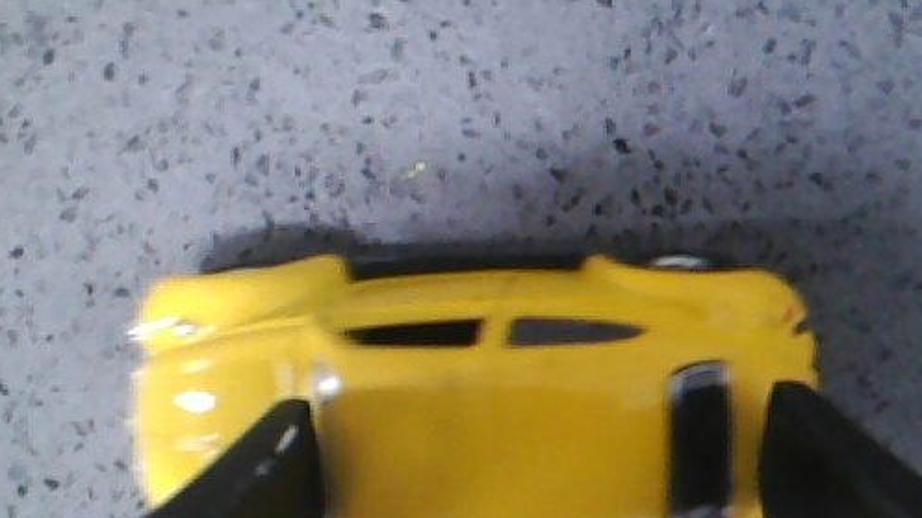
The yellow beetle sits 0.006 m from the gripper's fingertips.
